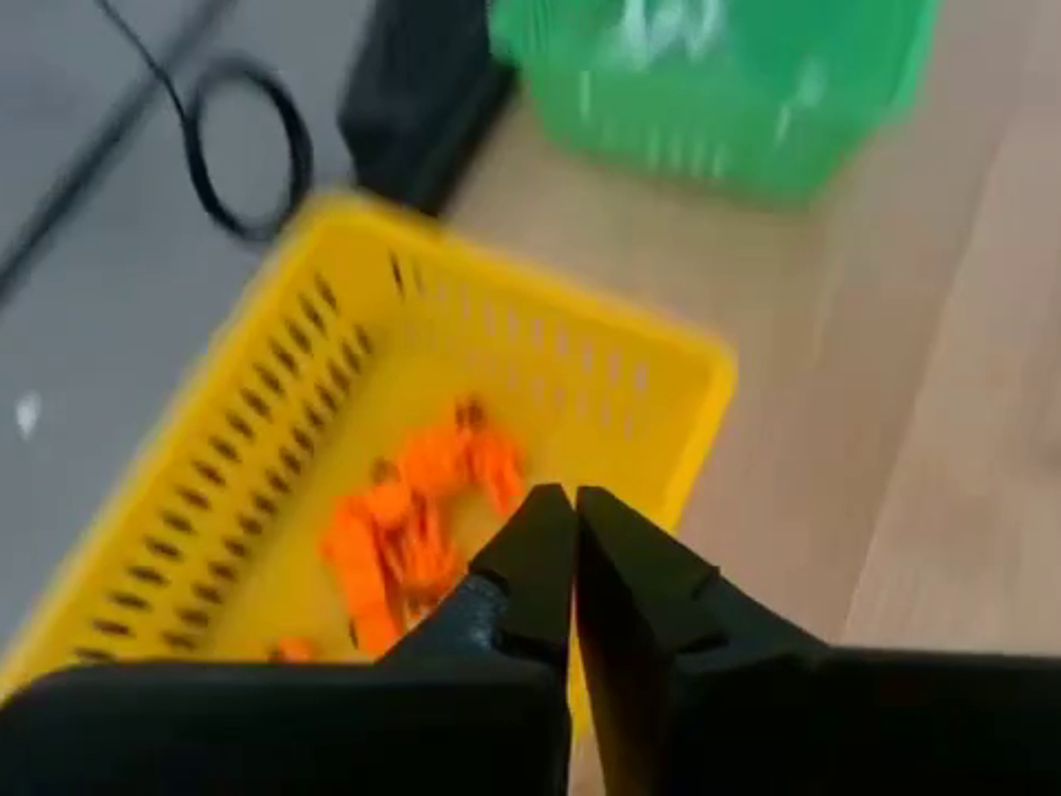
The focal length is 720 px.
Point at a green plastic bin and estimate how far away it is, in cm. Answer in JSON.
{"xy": [743, 113], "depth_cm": 19.6}
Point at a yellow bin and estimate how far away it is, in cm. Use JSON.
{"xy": [394, 319], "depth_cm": 21.4}
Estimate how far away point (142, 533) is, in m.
0.171
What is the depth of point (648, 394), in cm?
17.6
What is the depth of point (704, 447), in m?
0.150
